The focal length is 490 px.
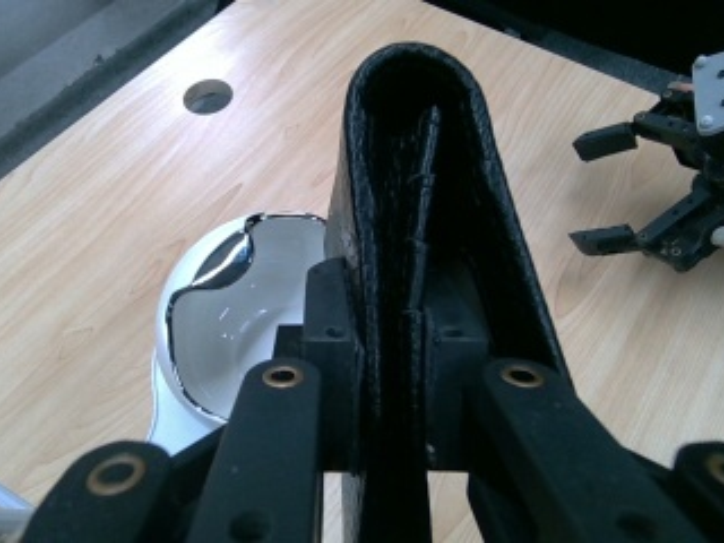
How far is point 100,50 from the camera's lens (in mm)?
1278

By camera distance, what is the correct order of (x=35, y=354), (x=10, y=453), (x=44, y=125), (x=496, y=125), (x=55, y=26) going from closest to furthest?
(x=10, y=453), (x=35, y=354), (x=496, y=125), (x=44, y=125), (x=55, y=26)

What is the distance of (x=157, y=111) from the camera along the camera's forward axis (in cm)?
45.7

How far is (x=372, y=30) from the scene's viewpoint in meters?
0.520

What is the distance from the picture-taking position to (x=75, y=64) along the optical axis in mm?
1251

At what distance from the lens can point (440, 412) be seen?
0.258 ft

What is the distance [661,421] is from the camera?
339 millimetres

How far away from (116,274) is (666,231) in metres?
0.393

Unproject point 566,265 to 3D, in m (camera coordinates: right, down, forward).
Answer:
(0.157, -0.004, 0.392)

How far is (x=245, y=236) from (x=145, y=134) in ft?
0.832

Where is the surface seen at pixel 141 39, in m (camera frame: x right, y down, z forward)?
(-0.612, -0.643, 1.302)

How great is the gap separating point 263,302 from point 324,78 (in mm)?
261

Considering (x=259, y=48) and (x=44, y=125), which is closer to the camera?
(x=259, y=48)

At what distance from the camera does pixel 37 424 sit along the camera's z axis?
318 millimetres

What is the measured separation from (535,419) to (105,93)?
141.8cm

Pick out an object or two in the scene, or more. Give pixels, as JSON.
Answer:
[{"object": "mirror stand", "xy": [220, 308]}, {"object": "wallet", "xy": [421, 170]}]

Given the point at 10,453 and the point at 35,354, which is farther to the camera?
the point at 35,354

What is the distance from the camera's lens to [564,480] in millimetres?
53
